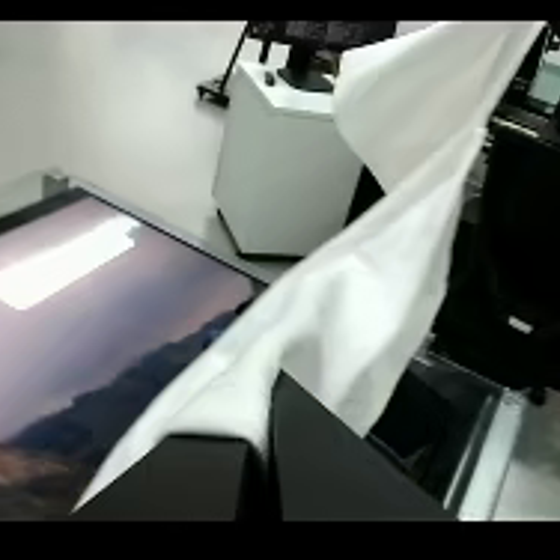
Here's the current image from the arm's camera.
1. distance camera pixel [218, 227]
~2.37 metres
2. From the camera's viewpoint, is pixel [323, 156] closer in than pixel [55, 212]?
no
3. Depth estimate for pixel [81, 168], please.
~2.46 metres
